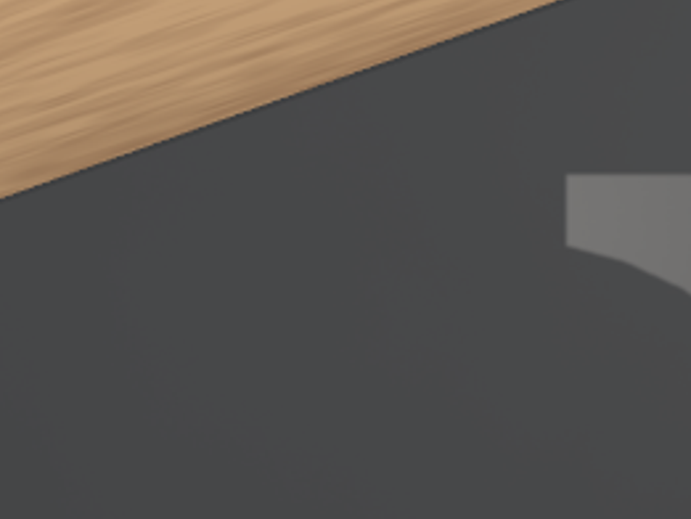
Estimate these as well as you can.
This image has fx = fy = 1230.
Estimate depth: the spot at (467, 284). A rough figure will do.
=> 17 cm
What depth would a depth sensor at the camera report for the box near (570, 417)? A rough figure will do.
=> 17 cm
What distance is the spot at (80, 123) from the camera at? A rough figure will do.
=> 23 cm
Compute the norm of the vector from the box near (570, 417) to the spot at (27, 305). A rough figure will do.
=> 8 cm
